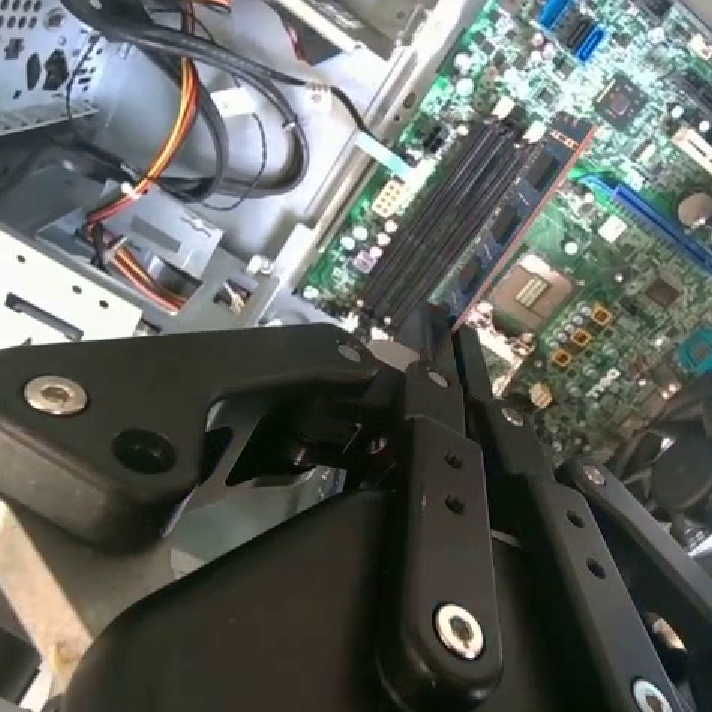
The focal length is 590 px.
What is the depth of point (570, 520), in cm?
9.3
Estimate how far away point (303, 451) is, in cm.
10.8
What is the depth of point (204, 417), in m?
0.078
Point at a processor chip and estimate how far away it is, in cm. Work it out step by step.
Pixel: (621, 101)
Edges: (604, 89), (638, 116)
Apparent size = sqrt((638 - 604)**2 + (116 - 89)**2) = 43 px
Real size ~ 2.4 cm
Depth = focal length * real size / apparent size = 590 * 2.4 / 43 = 32.9 cm
